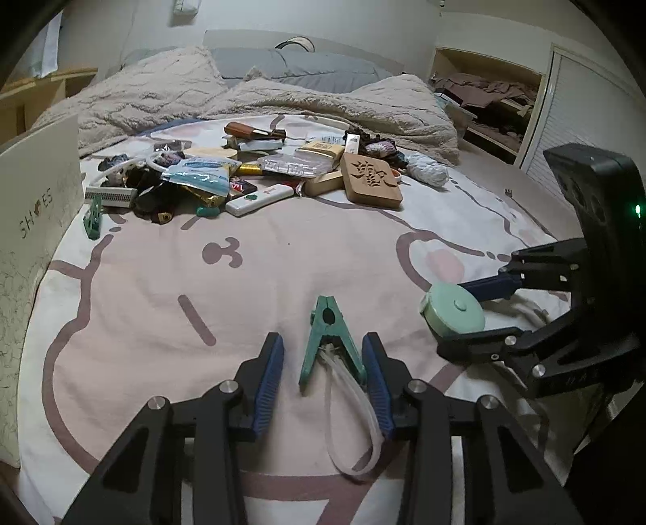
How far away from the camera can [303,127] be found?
1.460 ft

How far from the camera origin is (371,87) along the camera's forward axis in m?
0.643

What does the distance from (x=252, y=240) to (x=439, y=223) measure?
0.202m

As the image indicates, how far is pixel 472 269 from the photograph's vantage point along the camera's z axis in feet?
0.645

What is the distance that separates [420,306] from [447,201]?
23.0cm

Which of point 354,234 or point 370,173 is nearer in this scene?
point 354,234

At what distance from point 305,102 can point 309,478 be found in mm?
622

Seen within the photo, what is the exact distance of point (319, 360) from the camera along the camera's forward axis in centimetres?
11.6

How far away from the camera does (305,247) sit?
0.595ft

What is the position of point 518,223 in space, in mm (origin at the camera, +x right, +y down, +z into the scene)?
(334, -91, 316)

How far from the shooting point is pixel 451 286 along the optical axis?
15.7 centimetres

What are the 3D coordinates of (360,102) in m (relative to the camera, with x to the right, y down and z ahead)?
(0.099, -0.439, 0.507)

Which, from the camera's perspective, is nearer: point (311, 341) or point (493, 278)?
point (311, 341)

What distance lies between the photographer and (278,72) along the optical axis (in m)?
0.673

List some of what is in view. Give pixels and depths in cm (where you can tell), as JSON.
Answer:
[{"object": "green clothes peg", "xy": [329, 323], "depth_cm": 12.7}, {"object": "white shoe box", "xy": [36, 210]}, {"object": "tape measure", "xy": [452, 313], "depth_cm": 13.9}, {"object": "white remote", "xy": [258, 200], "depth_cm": 21.4}, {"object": "crumpled beige blanket", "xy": [323, 105], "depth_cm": 46.9}, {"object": "carved wooden block", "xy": [371, 179], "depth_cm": 26.3}]

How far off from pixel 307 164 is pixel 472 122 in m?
1.481

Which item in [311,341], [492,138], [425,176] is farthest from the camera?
[492,138]

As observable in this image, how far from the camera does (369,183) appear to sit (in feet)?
0.836
